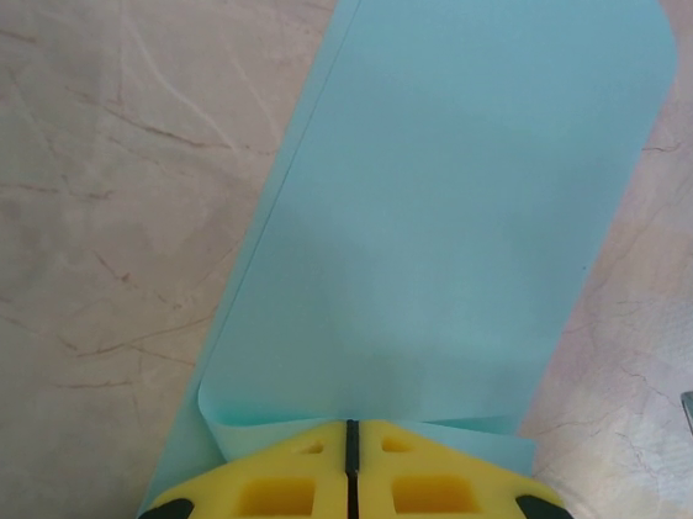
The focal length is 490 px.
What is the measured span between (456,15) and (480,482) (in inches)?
2.88

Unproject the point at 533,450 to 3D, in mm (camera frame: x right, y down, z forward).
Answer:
(54, 55, 139)

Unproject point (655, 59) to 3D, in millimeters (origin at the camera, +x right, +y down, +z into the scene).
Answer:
(81, -52, 125)

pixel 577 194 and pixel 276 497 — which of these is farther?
pixel 577 194

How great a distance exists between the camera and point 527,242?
0.111 meters

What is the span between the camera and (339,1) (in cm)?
6.8

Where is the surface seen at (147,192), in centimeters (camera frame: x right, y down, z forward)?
(-2.4, -0.8, 5.9)

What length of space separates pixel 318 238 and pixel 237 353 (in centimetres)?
2.1

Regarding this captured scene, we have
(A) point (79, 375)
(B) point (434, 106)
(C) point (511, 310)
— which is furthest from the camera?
(C) point (511, 310)

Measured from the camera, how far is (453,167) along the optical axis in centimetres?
9.0

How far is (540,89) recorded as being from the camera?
0.099 m

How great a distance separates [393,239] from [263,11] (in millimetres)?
42

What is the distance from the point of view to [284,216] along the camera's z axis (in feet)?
0.235

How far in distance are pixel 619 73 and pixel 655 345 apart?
4.62 inches

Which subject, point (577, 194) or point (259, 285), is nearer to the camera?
point (259, 285)

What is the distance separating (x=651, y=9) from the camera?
0.386ft

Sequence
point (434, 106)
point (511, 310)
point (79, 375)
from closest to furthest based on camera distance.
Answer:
point (79, 375) < point (434, 106) < point (511, 310)

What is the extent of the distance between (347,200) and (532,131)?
49mm

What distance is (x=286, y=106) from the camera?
6.7 centimetres

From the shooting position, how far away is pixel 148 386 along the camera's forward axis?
66 millimetres

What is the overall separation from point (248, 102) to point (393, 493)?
57 millimetres

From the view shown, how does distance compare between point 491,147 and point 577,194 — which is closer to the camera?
point 491,147

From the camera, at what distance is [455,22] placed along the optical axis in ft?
0.267
